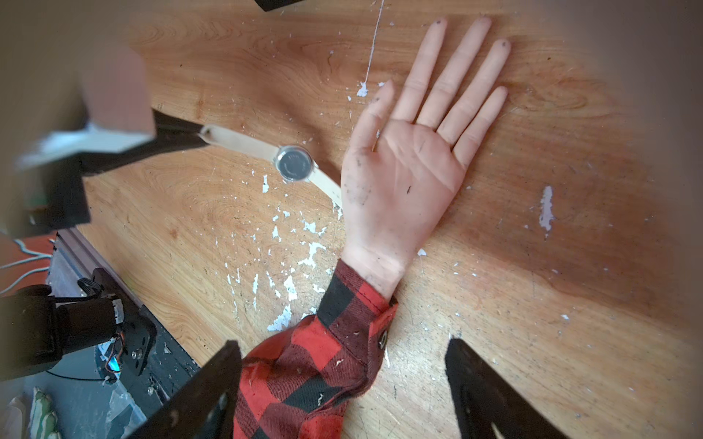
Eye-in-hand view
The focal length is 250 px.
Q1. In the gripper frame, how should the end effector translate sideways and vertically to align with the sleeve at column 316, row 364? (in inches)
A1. 0.8 to the left and 3.3 down

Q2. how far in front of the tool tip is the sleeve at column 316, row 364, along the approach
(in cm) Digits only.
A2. 5.1

